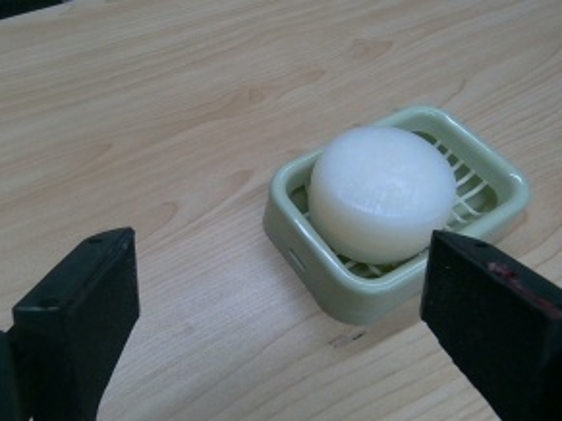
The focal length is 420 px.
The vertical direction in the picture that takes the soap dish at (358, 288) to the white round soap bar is up.
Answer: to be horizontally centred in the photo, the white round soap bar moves left.
